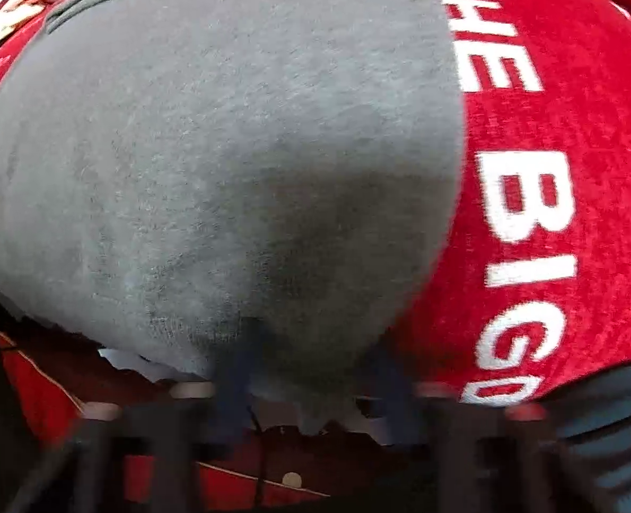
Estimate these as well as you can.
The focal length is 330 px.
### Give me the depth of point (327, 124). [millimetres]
104 mm

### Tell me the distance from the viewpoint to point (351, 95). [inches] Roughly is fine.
4 in

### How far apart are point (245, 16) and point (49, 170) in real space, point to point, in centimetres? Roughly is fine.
13 cm

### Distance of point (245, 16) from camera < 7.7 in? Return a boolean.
true

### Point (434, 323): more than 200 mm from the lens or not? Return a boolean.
false

